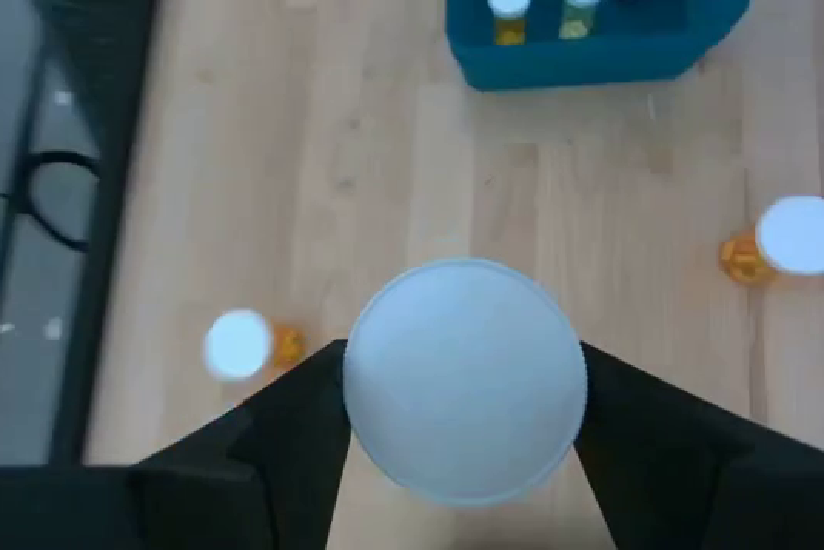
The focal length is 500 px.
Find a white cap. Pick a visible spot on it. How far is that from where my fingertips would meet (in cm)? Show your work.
Where the fingertips would meet: at (460, 364), depth ≈ 11.0 cm
White cap: at (465, 370), depth ≈ 8.9 cm
Ahead = object depth − fingertip depth = 8.9 − 11.0 = -2.1 cm
Right of the fingertips ≈ -0.1 cm
Down from the fingertips ≈ -0.3 cm
Total distance = √(ahead² + right² + down²) = √((-2.1)² + (-0.1)² + (-0.3)²) = 2.1 cm
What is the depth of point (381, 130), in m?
0.397
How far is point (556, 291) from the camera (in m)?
0.352
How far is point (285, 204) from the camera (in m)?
0.403
